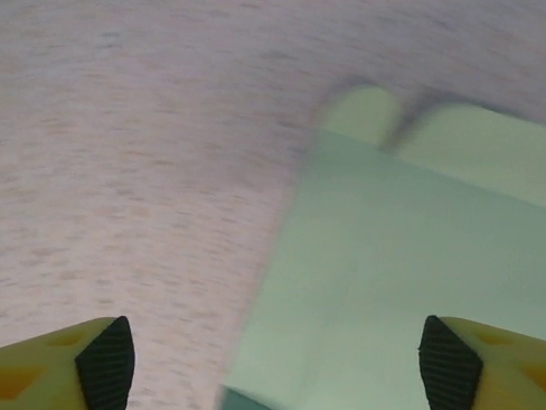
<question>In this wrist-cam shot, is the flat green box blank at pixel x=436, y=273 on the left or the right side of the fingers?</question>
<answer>right</answer>
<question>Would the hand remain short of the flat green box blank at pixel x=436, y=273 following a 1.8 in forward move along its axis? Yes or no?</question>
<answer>Yes</answer>
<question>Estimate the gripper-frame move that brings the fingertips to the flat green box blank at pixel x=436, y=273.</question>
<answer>Right 3.3 in, down 2.8 in and forward 4.4 in</answer>
